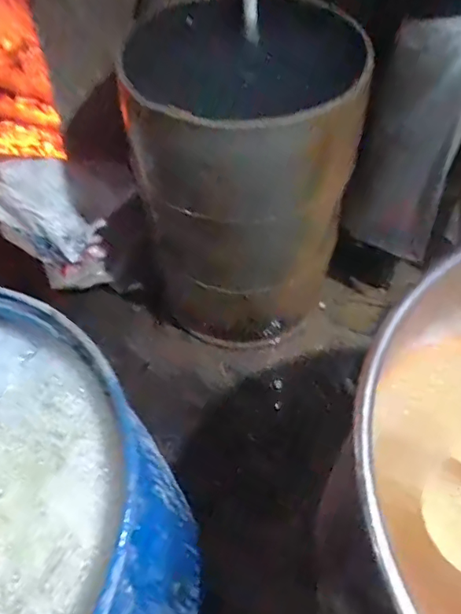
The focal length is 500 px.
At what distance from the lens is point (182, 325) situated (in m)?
1.622

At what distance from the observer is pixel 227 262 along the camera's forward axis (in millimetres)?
1468

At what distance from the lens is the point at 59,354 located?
63.5cm

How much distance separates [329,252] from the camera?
1487 millimetres

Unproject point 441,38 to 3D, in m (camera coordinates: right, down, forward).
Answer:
(0.484, -0.617, 1.143)

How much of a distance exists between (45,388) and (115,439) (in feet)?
0.422

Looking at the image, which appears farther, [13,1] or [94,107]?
[13,1]

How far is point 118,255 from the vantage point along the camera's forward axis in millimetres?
1542

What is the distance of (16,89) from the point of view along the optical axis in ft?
7.434

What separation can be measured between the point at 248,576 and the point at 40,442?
745 mm

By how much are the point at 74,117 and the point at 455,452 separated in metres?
1.405

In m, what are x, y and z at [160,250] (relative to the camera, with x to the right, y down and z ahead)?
(-0.215, -0.173, 1.513)

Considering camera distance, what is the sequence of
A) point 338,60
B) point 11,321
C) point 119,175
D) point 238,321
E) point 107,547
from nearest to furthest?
point 107,547, point 11,321, point 338,60, point 238,321, point 119,175

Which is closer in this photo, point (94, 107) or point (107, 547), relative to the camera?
point (107, 547)

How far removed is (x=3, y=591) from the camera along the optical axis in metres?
0.506

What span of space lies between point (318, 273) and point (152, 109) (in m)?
0.699

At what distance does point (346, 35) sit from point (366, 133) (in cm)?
29.7

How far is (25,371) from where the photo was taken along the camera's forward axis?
0.644 m

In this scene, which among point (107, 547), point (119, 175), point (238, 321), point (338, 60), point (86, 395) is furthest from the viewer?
point (119, 175)

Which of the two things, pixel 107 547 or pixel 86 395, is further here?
pixel 86 395

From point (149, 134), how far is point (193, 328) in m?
0.675

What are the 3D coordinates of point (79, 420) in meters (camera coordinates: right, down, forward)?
(-0.180, 0.135, 0.592)

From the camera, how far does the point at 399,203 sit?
1.486 m
